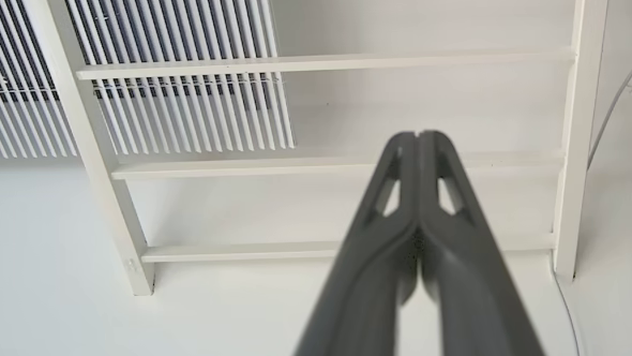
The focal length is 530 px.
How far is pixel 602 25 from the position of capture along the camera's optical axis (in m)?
0.69

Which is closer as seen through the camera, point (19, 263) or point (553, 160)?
point (553, 160)

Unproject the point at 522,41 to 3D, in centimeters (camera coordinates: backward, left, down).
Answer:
(-97.2, -41.7, -27.3)

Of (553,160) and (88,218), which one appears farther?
(88,218)

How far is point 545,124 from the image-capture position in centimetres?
103.6

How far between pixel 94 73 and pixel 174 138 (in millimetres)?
176

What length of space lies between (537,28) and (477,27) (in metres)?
0.12

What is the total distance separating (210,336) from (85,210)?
0.39m

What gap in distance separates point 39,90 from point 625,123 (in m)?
1.21

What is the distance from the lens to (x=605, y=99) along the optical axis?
985 mm

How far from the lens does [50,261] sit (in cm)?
120.7

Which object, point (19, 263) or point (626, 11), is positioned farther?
point (19, 263)

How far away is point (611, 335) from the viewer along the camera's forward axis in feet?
3.07

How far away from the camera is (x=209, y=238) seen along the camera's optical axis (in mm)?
1126

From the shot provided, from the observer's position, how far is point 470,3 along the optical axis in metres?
0.95

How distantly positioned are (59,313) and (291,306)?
0.48 m

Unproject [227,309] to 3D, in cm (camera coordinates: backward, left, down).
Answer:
(-110.5, 16.2, 25.1)

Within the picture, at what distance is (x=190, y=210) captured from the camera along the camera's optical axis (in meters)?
1.15

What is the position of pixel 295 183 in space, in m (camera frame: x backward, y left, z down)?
(-1.112, 0.034, 0.008)

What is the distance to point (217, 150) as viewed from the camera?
100.2 centimetres

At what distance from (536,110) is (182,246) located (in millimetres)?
777
